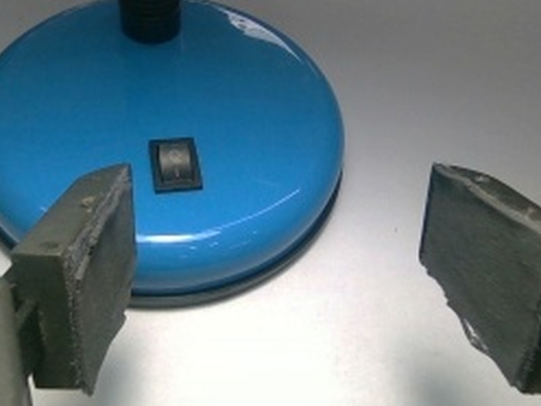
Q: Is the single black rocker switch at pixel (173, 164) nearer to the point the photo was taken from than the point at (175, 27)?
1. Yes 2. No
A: 1
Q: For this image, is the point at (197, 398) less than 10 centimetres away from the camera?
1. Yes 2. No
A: 2
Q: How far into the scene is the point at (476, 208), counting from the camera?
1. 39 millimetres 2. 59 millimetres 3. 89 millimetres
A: 3
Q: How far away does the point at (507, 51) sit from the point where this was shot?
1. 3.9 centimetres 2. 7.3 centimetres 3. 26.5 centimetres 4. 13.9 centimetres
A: 3
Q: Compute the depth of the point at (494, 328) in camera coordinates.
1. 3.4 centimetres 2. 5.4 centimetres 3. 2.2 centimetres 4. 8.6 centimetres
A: 4
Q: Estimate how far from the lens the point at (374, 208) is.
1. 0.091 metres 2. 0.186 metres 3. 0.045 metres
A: 2
